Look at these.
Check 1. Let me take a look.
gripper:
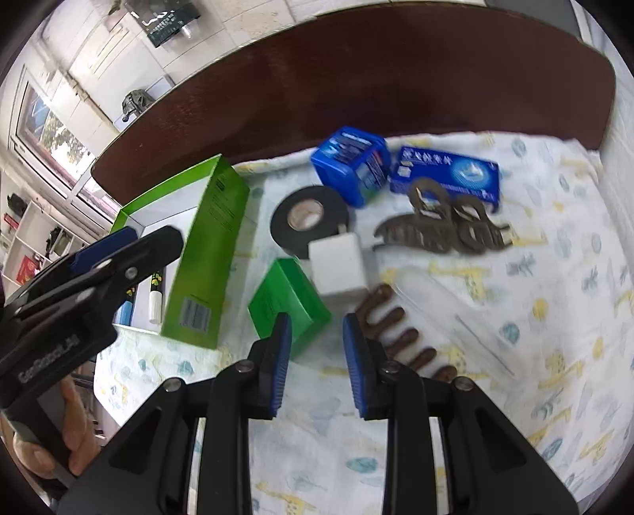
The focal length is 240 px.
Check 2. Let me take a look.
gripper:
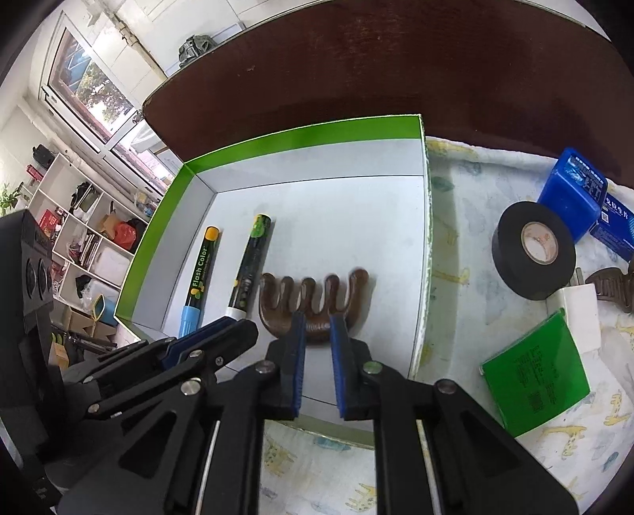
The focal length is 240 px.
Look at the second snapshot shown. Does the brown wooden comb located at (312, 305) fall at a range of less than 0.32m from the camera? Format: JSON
{"value": true}
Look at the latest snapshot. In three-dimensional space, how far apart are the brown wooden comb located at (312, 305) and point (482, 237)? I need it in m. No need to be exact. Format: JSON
{"value_m": 0.14}
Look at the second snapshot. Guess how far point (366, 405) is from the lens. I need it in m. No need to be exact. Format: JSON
{"value_m": 0.07}
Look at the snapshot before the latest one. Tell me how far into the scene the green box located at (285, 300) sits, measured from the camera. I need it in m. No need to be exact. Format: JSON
{"value_m": 0.16}
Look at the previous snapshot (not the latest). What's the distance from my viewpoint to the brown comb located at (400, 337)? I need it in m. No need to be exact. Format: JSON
{"value_m": 0.16}
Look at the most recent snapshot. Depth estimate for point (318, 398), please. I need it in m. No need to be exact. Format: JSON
{"value_m": 0.15}
